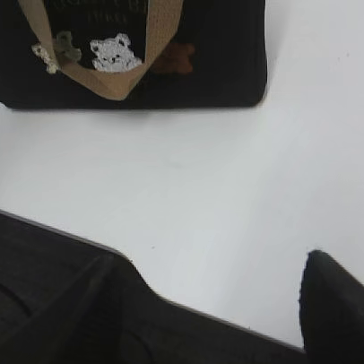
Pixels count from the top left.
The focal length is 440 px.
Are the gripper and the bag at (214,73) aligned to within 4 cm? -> yes
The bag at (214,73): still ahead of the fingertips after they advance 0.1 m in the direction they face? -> yes
